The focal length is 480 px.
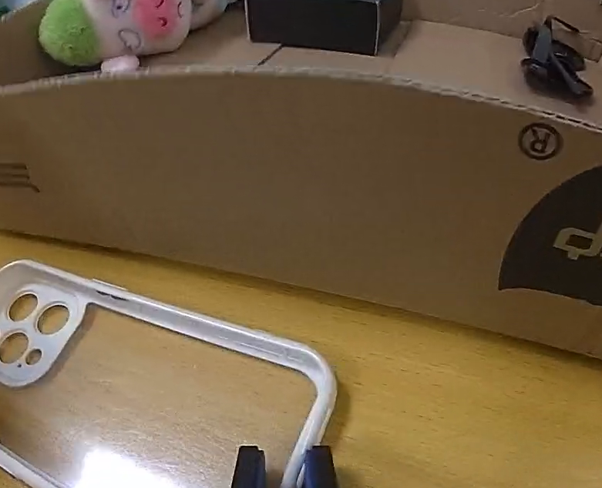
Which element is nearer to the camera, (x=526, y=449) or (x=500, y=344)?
(x=526, y=449)

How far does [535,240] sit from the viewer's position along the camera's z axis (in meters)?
0.110

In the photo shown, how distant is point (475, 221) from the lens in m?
0.114

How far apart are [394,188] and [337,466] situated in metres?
0.075

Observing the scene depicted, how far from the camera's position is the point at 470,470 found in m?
0.115

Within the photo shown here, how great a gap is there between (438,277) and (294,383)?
54 millimetres

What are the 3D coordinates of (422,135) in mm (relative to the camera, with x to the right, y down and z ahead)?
(27, -24, 101)

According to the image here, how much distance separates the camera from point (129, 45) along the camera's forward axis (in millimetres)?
315

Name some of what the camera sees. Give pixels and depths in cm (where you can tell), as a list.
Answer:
- pig plush (130, 10): 29.3 cm
- cardboard box (284, 187): 12.7 cm
- black carton (323, 10): 30.5 cm
- white-rimmed clear phone case (30, 341)

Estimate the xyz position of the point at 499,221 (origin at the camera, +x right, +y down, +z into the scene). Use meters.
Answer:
(0.049, -0.007, 0.111)

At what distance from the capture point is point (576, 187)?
9.5cm

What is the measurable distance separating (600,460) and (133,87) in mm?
169

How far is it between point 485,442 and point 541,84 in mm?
255

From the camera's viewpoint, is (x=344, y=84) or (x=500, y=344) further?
(x=500, y=344)

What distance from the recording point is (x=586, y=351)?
0.131 meters

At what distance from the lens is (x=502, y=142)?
0.094 m

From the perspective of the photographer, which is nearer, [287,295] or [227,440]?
[227,440]

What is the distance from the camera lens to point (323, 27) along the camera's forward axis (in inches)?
12.35
